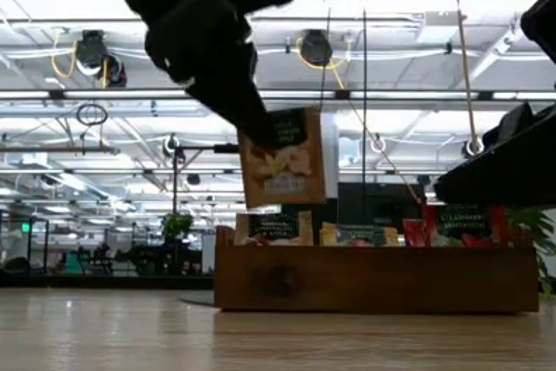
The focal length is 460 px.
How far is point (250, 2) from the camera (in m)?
0.35
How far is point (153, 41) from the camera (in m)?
0.26
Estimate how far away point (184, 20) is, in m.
0.25
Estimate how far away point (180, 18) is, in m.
0.25
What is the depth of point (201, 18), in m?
0.25
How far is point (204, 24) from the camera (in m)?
0.26
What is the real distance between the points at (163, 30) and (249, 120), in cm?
10.2
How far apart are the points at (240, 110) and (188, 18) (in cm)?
9.3
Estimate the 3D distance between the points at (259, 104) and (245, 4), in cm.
8.1
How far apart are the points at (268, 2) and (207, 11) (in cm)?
12.4
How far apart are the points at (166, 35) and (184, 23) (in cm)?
1.2
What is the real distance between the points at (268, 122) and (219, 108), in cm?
3.8
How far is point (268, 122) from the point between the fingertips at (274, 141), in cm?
1.6
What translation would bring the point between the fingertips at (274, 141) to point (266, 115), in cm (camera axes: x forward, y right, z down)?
-1.2, -0.6, -1.7
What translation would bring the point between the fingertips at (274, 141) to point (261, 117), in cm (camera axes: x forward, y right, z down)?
-1.2, -1.0, -1.6
